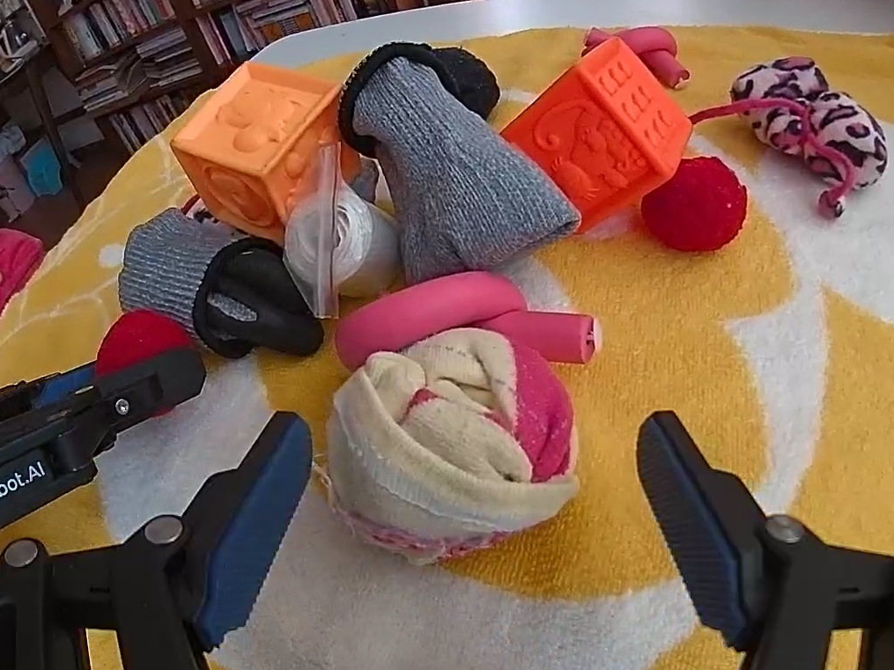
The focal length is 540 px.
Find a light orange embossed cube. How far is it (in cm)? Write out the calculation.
Pixel: (603, 130)
Opposite edges: (557, 79), (647, 191)
Apparent size = sqrt((647 - 557)^2 + (191 - 79)^2) = 144 px
True size ≈ 5.3 cm
Depth = focal length * true size / apparent size = 540 * 5.3 / 144 = 19.9 cm
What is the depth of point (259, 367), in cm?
21.3
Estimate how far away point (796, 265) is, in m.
0.188
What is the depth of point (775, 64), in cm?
22.5
